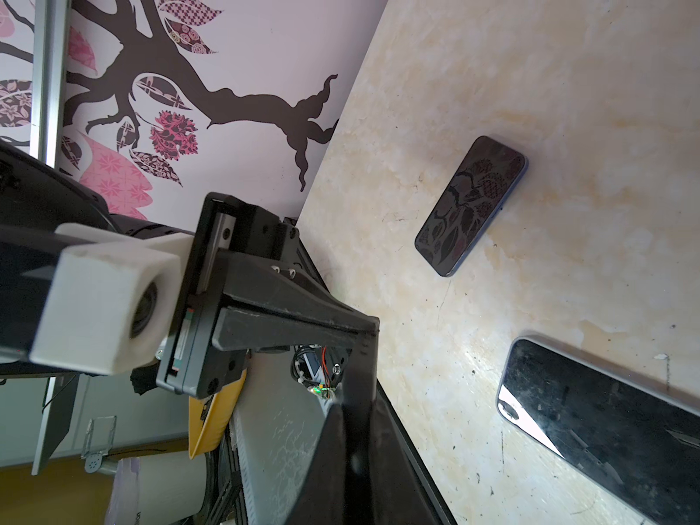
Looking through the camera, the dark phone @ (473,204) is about 12.6 inches away.
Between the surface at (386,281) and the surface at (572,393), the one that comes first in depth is the surface at (572,393).
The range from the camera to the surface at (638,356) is 8.3 inches.
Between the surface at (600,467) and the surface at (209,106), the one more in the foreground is the surface at (600,467).
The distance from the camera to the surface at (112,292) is 3.4 inches.
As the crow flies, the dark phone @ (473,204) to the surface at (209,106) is 20.4 inches.
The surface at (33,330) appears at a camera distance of 3.0 inches.
